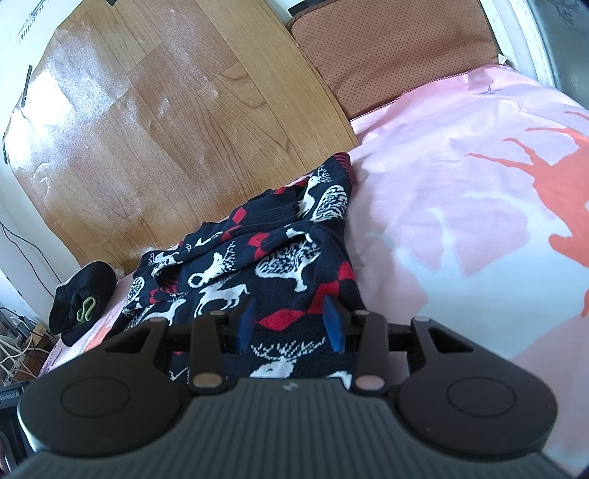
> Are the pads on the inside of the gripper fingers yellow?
No, they're blue.
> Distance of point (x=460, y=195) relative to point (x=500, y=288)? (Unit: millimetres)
approx. 87 millimeters
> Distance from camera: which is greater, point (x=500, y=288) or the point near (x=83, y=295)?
the point near (x=83, y=295)
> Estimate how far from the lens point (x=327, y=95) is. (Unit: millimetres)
approx. 339 millimeters
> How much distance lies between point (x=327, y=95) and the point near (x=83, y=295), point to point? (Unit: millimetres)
approx. 564 millimeters
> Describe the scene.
A dark patterned knit garment lies in a heap on a pale pink and white sheet with coral-colored shapes. A wood-grain panel leans behind it, next to a brown textured cushion-like item, with a small black item and some cables at the left. Two black gripper fingers with blue inner pads reach in from the bottom.
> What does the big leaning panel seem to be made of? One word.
Wood
